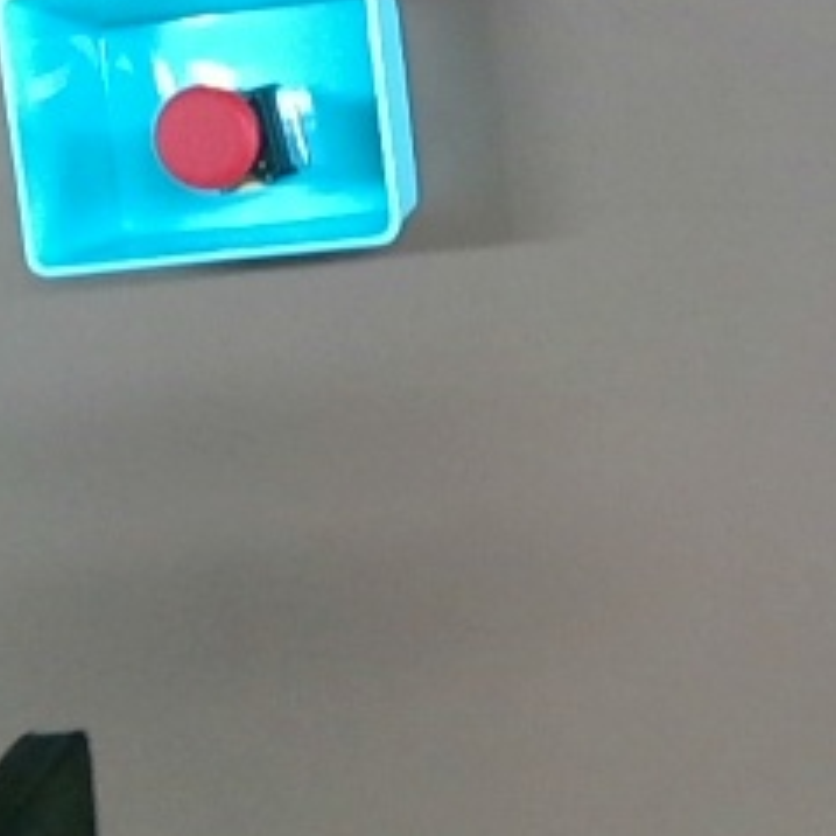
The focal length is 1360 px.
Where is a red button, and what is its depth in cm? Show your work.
Position in the image: (208, 127)
Endpoints: (155, 139), (260, 139)
Size in pixels = 260 - 155 = 105 px
Real size ≈ 3.9 cm
Depth = focal length * real size / size in pixels = 1360 * 3.9 / 105 = 50.5 cm
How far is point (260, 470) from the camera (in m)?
0.581
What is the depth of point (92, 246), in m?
0.538
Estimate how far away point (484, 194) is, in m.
0.563
